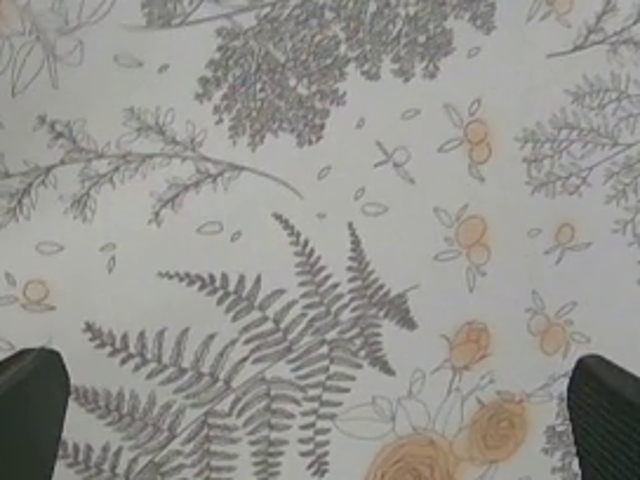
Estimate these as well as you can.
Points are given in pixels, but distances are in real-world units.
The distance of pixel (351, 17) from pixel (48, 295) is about 13.4 centimeters.
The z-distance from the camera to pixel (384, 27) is 31.5 centimeters.
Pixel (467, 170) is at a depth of 33.8 centimeters.
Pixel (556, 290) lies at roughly 36.3 centimeters from the camera.
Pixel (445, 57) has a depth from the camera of 32.6 centimeters.
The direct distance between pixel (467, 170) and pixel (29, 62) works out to 15.6 centimeters.
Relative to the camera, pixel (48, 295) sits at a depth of 28.7 centimeters.
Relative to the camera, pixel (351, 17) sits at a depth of 31.1 centimeters.
